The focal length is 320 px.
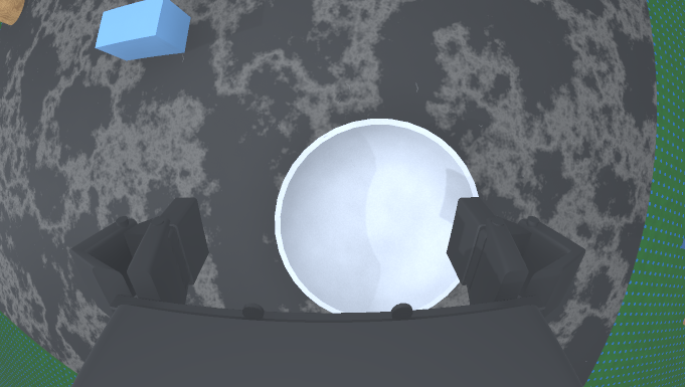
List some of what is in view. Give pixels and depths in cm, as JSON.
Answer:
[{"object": "bowl", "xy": [372, 217], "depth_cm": 18.3}, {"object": "cylinder", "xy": [15, 10], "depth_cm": 17.9}, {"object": "block", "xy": [144, 29], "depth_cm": 14.8}]

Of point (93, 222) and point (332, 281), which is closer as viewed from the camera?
point (332, 281)

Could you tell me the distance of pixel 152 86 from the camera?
18.8 centimetres

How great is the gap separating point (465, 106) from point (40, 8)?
428mm

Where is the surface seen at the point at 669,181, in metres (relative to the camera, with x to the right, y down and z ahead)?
(1.696, -0.050, 1.013)

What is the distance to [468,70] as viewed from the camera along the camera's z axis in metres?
0.176

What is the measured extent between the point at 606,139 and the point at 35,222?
499 mm

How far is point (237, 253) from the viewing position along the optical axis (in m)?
0.194

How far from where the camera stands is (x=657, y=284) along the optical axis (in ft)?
3.476

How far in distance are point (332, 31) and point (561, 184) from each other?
0.180 meters

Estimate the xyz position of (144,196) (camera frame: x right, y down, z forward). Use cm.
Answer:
(-14.1, 0.3, 19.5)

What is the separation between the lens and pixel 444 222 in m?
0.175

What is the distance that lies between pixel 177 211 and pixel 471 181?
0.134 metres

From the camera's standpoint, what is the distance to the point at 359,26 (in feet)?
0.581

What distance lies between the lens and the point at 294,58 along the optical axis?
0.594 ft

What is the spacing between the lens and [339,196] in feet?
0.600
